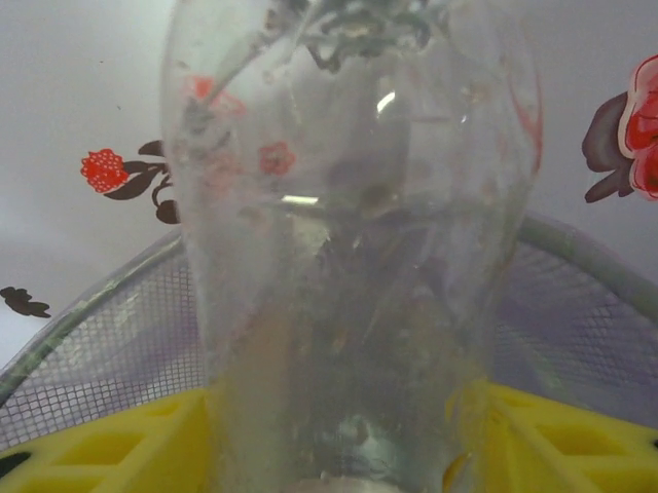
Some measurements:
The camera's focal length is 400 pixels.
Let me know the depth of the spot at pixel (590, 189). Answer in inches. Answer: about 9.4 in
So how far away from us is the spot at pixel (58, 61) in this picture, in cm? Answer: about 18.1 cm
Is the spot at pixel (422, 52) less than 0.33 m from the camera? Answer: yes
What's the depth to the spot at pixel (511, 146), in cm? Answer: about 21.3 cm
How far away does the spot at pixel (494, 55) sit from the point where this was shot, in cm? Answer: about 18.1 cm
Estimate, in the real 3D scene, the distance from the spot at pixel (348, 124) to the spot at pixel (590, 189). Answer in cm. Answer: about 15.8 cm
